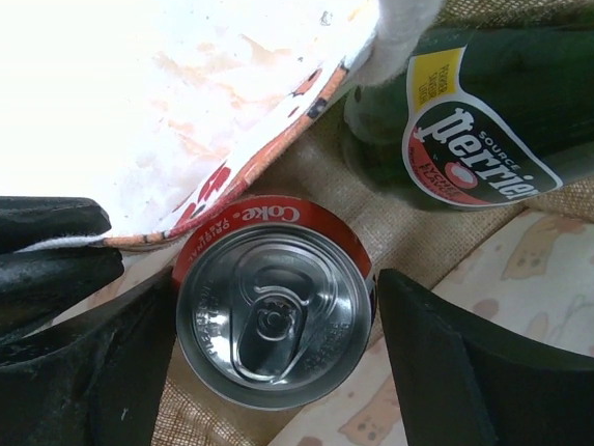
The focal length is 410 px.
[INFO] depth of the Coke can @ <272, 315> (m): 0.115
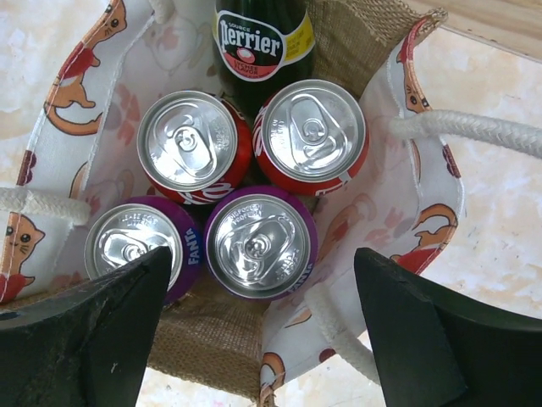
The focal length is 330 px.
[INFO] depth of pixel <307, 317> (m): 0.156
